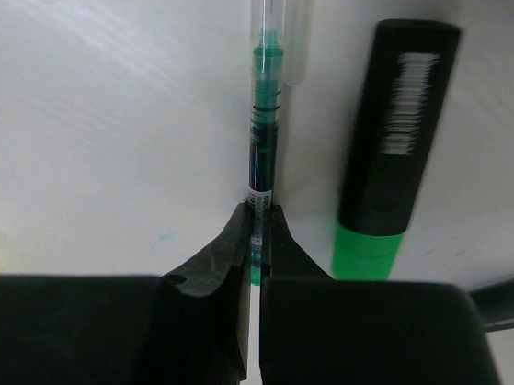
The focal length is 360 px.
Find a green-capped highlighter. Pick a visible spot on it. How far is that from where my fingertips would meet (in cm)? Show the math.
Where the fingertips would meet: at (260, 211), depth ≈ 14.9 cm
Green-capped highlighter: at (415, 50), depth ≈ 9.7 cm
Forward = object depth - fingertip depth = 9.7 - 14.9 = -5.2 cm
Right of the fingertips ≈ 4.4 cm
Down from the fingertips ≈ -5.0 cm
Total distance = sqrt(forward^2 + right^2 + down^2) = sqrt((-5.2)^2 + 4.4^2 + (-5.0)^2) = 8.4 cm
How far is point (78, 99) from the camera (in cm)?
12.4
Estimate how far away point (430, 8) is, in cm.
10.0
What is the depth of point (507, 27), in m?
0.102
